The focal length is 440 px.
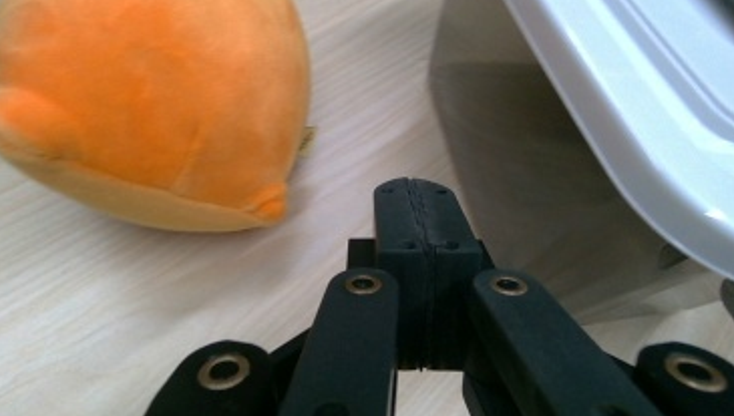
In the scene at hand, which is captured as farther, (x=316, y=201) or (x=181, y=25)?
(x=316, y=201)

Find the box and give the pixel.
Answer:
(654, 105)

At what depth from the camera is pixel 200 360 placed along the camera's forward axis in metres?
0.06

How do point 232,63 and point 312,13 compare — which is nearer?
point 232,63

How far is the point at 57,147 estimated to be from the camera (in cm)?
14.2

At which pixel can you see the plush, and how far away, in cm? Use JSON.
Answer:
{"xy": [151, 85], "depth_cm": 15.2}

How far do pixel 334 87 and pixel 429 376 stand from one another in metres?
0.19

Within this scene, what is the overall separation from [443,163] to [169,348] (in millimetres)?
177

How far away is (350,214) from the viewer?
24.2cm

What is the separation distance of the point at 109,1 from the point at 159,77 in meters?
0.03

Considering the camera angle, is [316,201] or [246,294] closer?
[246,294]

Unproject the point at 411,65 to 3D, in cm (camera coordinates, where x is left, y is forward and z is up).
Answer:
(-3.2, 31.1, 10.3)

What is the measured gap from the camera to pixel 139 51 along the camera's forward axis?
0.15 meters

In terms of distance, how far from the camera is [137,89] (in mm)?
151

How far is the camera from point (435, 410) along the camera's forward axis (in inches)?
7.74

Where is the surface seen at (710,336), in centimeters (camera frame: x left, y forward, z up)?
(-18.6, 23.3, -7.0)

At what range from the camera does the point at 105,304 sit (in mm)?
201

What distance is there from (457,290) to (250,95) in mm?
124

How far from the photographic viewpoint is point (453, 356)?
85 millimetres
